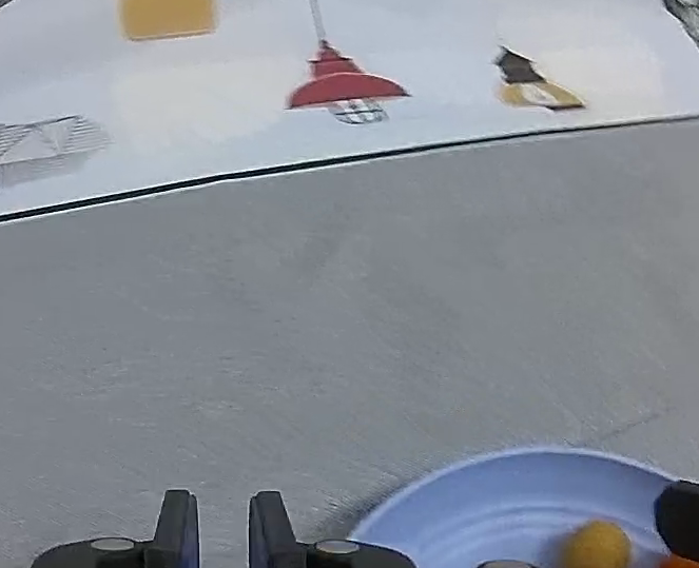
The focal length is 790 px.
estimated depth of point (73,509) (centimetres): 26.0
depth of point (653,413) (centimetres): 33.2
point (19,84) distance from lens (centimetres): 43.0
